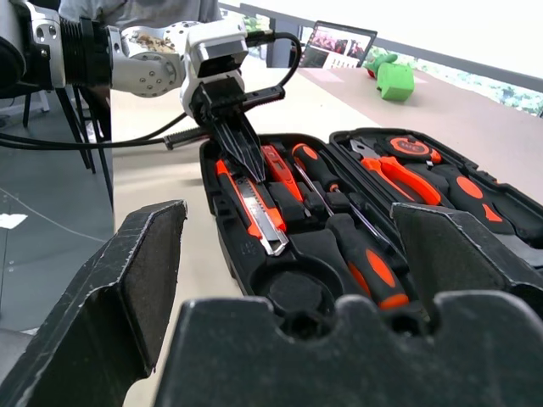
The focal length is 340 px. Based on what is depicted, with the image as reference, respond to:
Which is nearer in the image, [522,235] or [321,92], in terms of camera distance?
[522,235]

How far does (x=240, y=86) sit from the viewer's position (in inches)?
12.22

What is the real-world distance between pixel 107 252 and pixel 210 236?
20.5cm

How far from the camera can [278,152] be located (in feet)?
1.174

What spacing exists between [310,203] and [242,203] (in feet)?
0.188

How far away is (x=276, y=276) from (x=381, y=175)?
164mm

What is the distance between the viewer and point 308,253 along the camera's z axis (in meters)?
0.235

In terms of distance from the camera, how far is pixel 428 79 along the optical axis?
0.775 meters

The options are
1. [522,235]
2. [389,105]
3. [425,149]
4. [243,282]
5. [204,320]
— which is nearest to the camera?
[204,320]

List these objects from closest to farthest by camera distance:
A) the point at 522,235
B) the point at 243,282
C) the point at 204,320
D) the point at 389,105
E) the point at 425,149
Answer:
the point at 204,320 → the point at 243,282 → the point at 522,235 → the point at 425,149 → the point at 389,105

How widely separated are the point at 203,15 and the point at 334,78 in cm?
54.3

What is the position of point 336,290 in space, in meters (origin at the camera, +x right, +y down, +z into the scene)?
(0.044, 0.058, 0.218)

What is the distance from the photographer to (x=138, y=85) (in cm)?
33.5

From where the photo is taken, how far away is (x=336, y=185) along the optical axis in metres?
0.320

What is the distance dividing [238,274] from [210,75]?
179mm

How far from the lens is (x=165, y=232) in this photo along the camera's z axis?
82 mm

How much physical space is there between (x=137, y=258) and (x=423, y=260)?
68mm

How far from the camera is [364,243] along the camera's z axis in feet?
0.800

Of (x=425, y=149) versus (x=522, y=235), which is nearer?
(x=522, y=235)

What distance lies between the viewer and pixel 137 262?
0.064 m

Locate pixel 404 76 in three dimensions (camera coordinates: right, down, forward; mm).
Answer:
(248, -229, 611)

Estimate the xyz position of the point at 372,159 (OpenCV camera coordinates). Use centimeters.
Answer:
(11.0, -4.4, 35.5)

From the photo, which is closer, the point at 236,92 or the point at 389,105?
the point at 236,92
